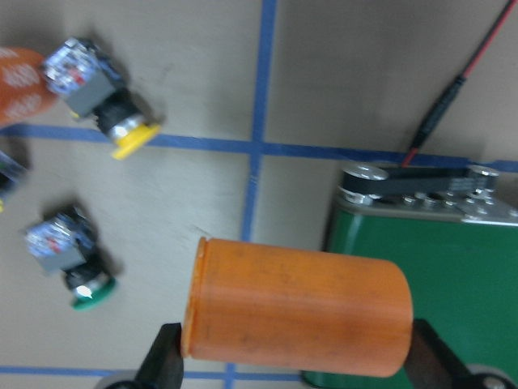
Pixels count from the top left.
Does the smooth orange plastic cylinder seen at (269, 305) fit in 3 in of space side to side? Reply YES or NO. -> YES
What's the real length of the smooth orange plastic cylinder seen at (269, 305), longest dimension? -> The physical length of the smooth orange plastic cylinder seen at (269, 305) comes to roughly 3.2 in.
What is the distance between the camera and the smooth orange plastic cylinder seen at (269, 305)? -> From the viewpoint of this photo, the smooth orange plastic cylinder seen at (269, 305) is 5.3 in away.
